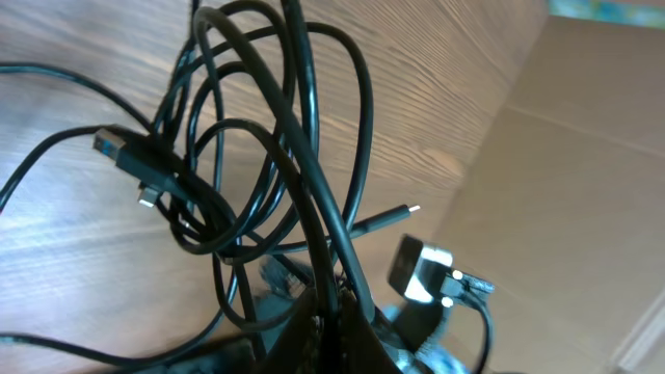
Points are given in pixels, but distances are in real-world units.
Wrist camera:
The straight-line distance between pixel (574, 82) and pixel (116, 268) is 88.0 cm.
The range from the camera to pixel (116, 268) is 35.0 cm.
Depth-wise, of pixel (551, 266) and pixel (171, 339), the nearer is pixel (171, 339).
